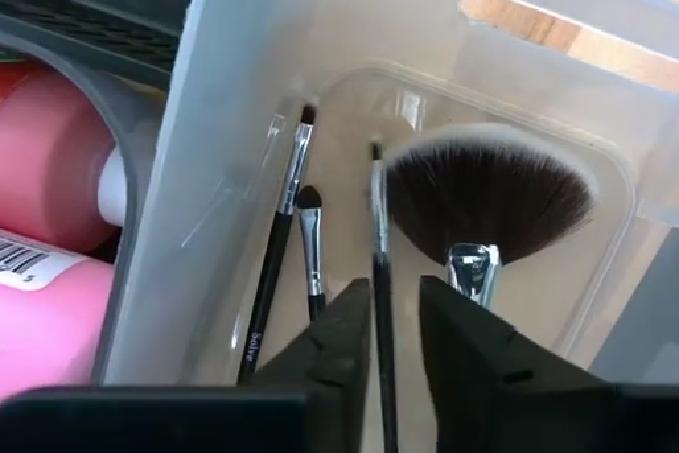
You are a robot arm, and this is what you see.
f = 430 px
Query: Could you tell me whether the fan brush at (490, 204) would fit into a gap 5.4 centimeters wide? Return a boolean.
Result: True
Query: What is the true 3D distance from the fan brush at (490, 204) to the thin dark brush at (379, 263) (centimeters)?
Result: 4.3 centimeters
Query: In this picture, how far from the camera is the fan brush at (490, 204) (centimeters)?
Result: 13.1 centimeters
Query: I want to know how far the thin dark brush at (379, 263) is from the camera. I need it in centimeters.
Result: 15.0 centimeters
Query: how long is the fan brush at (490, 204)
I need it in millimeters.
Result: 64 millimeters
